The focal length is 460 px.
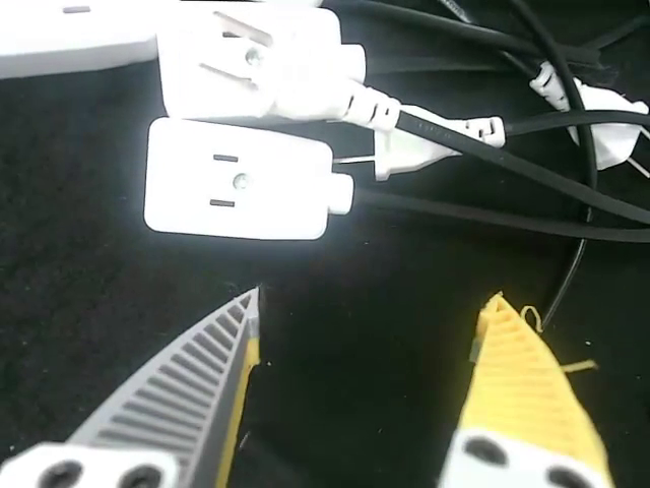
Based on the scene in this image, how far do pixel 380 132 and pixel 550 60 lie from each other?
59 mm

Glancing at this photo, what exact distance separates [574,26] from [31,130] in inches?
6.87

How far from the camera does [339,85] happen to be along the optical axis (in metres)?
0.116

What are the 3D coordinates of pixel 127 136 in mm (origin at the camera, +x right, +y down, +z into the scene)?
(-55, -29, 136)

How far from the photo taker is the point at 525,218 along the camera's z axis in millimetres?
149

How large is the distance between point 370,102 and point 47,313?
0.362 ft

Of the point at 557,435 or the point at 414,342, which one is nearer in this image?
the point at 557,435

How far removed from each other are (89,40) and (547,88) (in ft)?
0.433

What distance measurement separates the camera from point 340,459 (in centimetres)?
15.1

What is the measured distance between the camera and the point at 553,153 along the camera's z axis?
0.155m

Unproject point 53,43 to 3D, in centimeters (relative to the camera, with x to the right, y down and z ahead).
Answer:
(-6.4, -4.8, 11.4)

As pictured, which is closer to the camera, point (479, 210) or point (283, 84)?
point (283, 84)

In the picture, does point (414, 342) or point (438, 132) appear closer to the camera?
point (438, 132)

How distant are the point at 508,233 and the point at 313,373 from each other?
0.261ft

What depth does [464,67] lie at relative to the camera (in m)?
0.149

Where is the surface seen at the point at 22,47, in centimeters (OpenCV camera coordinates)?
(-7.1, -4.6, 11.2)

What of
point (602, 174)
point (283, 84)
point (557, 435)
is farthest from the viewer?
point (602, 174)

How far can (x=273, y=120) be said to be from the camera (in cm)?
12.5

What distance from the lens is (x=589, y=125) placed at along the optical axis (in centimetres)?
14.1

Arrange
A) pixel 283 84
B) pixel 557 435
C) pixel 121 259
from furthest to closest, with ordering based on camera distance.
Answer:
pixel 121 259 > pixel 283 84 > pixel 557 435

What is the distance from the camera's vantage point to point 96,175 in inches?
5.35

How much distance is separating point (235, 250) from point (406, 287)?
5.7 cm

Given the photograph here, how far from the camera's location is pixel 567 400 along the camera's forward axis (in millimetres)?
87
